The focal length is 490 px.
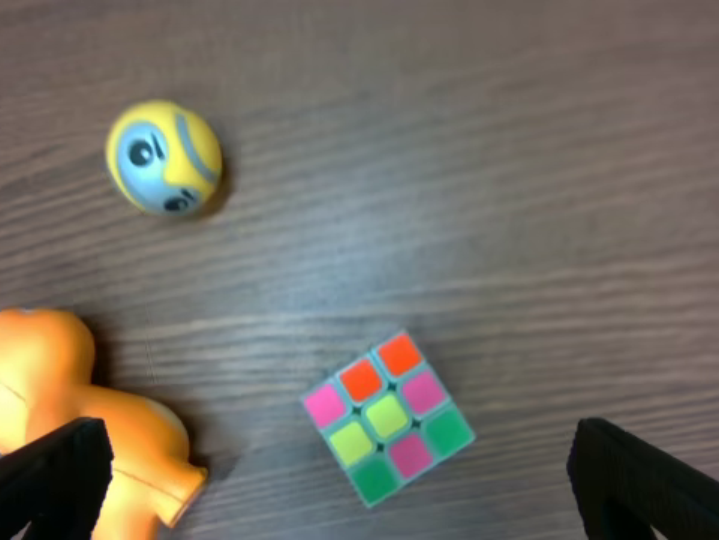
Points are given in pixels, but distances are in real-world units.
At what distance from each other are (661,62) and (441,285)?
0.177 metres

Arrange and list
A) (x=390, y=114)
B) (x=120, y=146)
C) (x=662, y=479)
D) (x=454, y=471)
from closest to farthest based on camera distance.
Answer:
(x=662, y=479) → (x=120, y=146) → (x=454, y=471) → (x=390, y=114)

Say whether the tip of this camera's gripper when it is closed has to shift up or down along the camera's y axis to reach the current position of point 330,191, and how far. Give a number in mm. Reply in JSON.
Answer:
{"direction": "up", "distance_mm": 79}

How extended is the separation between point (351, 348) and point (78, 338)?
141 mm

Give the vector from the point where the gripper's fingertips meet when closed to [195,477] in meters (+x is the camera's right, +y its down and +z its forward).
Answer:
(-0.068, 0.059, 0.120)

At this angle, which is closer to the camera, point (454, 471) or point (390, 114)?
point (454, 471)

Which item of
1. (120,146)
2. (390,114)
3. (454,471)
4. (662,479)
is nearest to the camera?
(662,479)

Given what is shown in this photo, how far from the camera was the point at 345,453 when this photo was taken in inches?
8.21

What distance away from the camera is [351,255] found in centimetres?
27.3

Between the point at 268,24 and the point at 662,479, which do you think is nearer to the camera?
the point at 662,479

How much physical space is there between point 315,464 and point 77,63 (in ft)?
0.921

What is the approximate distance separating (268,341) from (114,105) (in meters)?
0.173

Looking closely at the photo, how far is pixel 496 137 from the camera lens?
0.278 meters

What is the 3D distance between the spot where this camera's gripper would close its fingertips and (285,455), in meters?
0.184

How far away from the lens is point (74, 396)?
0.717ft

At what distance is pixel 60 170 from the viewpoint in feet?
0.933

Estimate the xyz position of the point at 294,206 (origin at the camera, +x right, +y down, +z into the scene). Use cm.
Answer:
(-3.8, -3.7, 27.7)

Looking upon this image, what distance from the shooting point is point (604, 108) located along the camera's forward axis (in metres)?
0.278

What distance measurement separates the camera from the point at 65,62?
0.958ft

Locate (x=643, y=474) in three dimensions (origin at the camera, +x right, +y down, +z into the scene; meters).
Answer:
(0.043, 0.031, 0.076)

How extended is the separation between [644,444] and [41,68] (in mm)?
360

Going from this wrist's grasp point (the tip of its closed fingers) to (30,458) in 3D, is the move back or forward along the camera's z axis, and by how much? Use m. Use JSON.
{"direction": "back", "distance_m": 0.023}

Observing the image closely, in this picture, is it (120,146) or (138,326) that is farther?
(138,326)

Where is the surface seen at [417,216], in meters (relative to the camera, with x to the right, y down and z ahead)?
(0.032, -0.030, 0.275)

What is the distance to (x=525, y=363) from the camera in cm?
26.4

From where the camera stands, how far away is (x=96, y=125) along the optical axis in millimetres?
287

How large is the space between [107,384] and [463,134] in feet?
0.815
